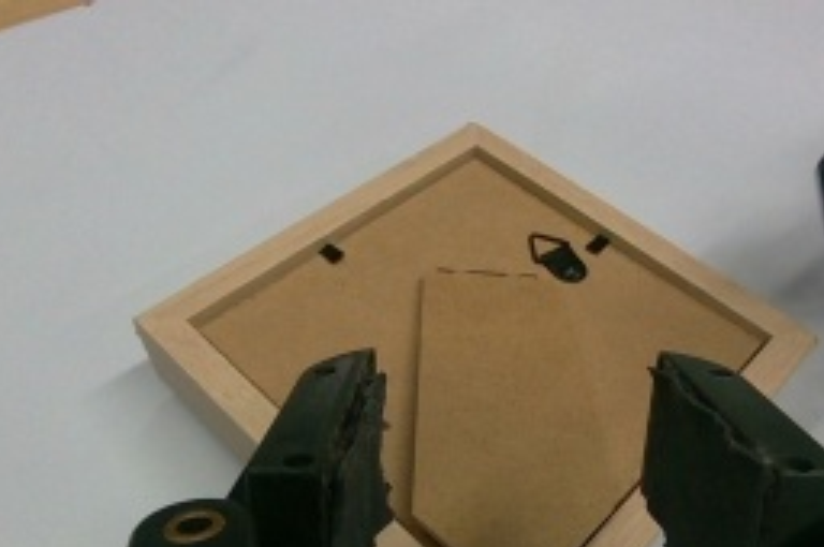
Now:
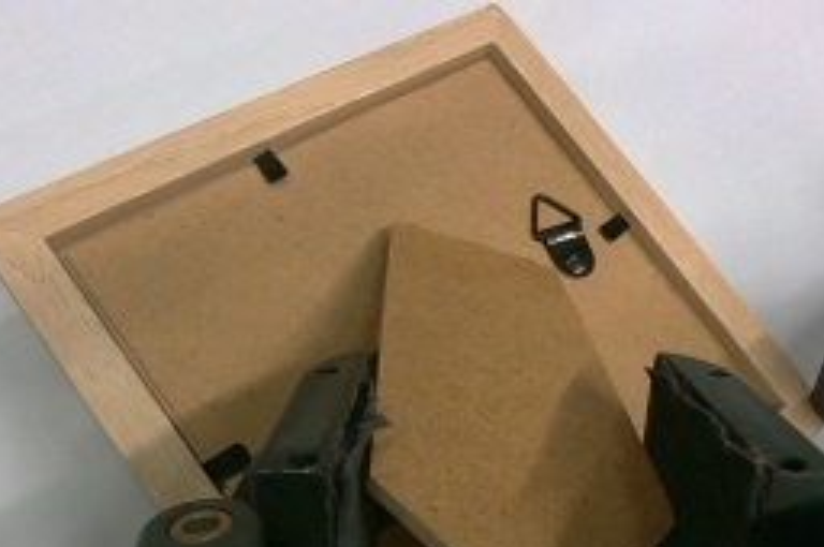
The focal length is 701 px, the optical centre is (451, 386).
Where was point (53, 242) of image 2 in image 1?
[192, 322]
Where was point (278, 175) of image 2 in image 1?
[338, 257]
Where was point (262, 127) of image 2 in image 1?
[321, 227]
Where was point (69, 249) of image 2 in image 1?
[204, 326]
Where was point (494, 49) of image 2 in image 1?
[478, 150]
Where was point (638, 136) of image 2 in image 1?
[618, 198]
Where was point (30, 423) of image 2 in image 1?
[185, 468]
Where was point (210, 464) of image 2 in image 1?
hidden
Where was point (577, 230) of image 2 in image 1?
[568, 251]
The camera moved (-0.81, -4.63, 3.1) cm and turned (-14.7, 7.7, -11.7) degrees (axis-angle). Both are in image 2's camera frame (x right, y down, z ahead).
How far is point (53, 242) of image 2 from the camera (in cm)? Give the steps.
In image 1: (192, 322)
Lens distortion: small
Corrected for the turn = (192, 322) rotated by (14.7, -7.7, 11.7) degrees = (96, 52)
Shift in y = 52 - 242 = -190 px
Pixels from centre = 52 - 386 = -334 px
Depth = (focal length * move down - pixels from centre * move ahead) / shift = (701 * (-4.63) - (-334) * 3.1) / (-190) = (-3245.63 - (-1035.4)) / (-190) = -2210.23 / (-190) = 11.6 cm
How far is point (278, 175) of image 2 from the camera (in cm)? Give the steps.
In image 1: (338, 257)
Lens distortion: small
Corrected for the turn = (338, 257) rotated by (14.7, -7.7, 11.7) degrees = (276, 17)
Shift in y = 17 - 175 = -158 px
Pixels from centre = 17 - 386 = -369 px
Depth = (focal length * move down - pixels from centre * move ahead) / shift = (701 * (-4.63) - (-369) * 3.1) / (-158) = (-3245.63 - (-1143.9)) / (-158) = -2101.73 / (-158) = 13.3 cm
